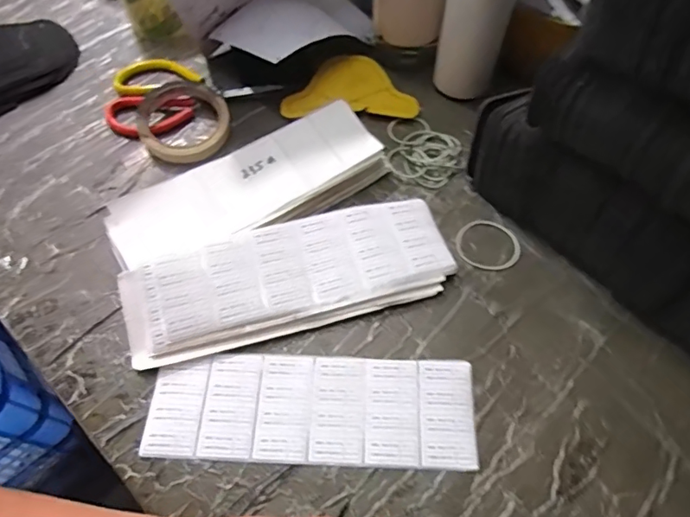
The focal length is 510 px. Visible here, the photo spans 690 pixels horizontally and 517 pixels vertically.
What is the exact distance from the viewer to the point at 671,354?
417 mm

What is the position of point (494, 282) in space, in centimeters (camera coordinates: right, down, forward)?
(13.4, 2.1, 45.4)

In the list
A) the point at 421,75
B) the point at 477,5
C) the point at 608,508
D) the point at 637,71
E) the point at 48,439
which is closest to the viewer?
the point at 637,71

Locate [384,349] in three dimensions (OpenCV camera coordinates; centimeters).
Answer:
(3.3, 7.7, 42.6)

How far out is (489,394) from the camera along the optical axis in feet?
1.328

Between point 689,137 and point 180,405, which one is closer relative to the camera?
point 689,137

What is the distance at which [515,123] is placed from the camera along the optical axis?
425mm

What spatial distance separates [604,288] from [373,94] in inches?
12.18

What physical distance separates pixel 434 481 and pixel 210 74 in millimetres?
500

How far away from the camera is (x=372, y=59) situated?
22.88 inches

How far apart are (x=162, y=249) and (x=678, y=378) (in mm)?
445

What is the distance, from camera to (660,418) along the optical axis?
392 mm

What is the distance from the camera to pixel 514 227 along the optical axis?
0.477m

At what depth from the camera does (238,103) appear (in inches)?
22.38

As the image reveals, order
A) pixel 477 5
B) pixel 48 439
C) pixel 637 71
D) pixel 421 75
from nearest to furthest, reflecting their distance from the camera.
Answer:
pixel 637 71, pixel 477 5, pixel 421 75, pixel 48 439

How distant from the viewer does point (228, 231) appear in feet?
1.516

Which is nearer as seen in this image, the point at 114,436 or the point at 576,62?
the point at 576,62

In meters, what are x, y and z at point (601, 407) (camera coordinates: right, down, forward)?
(0.202, 0.117, 0.397)

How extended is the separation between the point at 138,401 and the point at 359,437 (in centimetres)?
17.9

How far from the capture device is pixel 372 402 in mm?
402

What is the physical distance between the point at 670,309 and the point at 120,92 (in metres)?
0.583

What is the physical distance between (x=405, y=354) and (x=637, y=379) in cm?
18.7

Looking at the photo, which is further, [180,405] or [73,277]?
[73,277]
